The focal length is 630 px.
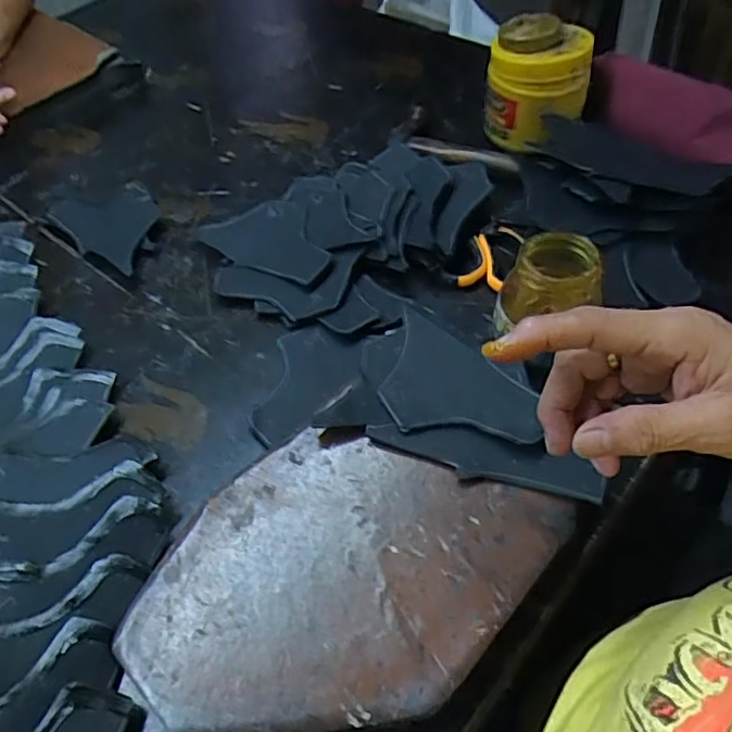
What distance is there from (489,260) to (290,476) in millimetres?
249

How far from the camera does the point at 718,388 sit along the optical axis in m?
0.265

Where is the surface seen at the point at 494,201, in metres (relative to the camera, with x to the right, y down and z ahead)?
(0.111, -0.142, 0.542)

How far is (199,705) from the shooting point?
1.022 feet

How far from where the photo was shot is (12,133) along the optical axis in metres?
0.710

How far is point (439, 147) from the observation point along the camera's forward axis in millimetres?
609

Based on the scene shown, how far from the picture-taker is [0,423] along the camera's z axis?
0.441 m

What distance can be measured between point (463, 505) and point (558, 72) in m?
0.399

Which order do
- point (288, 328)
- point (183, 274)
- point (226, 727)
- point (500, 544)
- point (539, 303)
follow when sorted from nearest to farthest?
1. point (226, 727)
2. point (500, 544)
3. point (539, 303)
4. point (288, 328)
5. point (183, 274)

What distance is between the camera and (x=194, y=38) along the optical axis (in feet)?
2.891

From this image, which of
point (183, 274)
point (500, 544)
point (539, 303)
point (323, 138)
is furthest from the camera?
point (323, 138)

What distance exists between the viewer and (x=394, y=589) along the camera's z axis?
343mm

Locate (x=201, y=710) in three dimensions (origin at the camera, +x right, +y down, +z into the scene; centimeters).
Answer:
(-8.1, 17.1, 31.0)

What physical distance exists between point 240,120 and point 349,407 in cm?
46.8

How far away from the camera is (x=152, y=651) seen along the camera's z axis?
0.330 m

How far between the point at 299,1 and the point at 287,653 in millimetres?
891

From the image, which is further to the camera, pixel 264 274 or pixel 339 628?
pixel 264 274

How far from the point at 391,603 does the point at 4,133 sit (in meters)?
0.668

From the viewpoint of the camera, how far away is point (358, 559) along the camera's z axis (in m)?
0.355

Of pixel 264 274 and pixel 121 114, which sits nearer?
pixel 264 274

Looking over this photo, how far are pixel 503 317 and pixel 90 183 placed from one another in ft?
1.529

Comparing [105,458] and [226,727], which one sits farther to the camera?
[105,458]

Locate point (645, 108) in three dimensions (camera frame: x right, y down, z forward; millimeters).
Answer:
(248, -229, 556)
